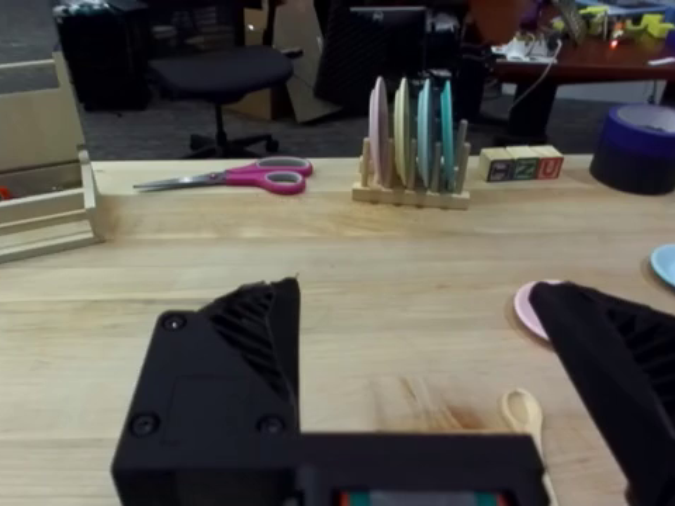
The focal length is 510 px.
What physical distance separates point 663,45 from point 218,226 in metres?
1.518

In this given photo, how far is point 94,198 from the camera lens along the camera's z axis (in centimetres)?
48.7

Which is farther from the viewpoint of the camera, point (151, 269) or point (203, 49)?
point (203, 49)

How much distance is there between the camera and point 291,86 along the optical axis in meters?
2.899

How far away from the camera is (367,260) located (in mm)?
488

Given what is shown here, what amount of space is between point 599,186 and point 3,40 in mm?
4698

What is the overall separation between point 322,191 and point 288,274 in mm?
156

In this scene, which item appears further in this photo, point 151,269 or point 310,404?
point 151,269

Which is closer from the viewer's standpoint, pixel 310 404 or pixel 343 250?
pixel 310 404

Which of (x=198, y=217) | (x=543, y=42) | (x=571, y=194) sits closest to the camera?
(x=198, y=217)

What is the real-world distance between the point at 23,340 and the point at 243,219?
0.775 feet

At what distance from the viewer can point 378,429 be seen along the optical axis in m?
0.339

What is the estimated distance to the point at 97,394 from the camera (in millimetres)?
349

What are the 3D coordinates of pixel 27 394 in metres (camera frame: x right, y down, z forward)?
(-0.218, 0.100, 0.345)

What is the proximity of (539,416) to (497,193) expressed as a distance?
30.9 cm

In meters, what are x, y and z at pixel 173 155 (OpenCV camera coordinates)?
(-0.849, -0.506, 2.603)

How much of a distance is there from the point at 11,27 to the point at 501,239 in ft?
16.763

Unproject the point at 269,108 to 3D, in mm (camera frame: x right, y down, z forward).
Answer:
(-388, -815, 2884)

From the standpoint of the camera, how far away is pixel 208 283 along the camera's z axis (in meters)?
0.452

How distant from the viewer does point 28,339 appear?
1.269ft

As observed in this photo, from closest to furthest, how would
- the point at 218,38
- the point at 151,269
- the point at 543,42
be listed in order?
the point at 151,269, the point at 543,42, the point at 218,38

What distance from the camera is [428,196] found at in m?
0.561

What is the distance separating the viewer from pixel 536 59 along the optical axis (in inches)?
53.85
